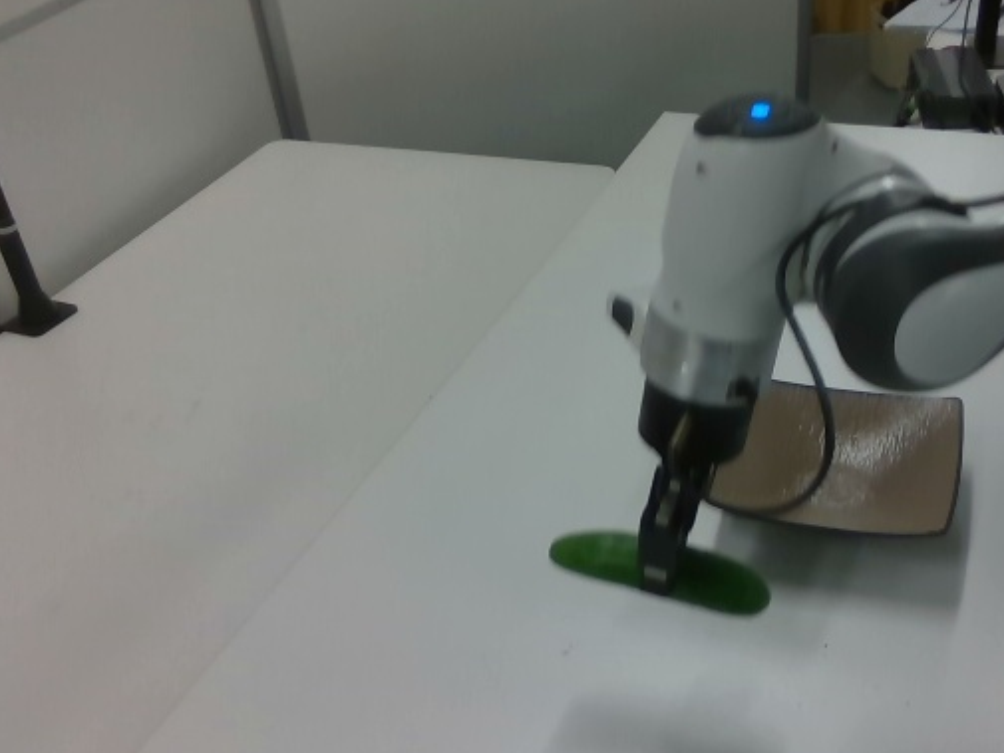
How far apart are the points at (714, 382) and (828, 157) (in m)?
0.150
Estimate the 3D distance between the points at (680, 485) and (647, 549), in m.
0.049
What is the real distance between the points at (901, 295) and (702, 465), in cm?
20.0
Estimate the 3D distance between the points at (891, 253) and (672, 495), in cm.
23.1
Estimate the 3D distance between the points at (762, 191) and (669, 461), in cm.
19.9
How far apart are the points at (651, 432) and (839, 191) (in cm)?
19.6
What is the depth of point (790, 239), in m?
0.705
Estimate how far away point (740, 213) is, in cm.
68.7
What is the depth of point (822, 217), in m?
0.721
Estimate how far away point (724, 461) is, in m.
0.801
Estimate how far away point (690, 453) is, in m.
0.791
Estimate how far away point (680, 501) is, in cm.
80.7
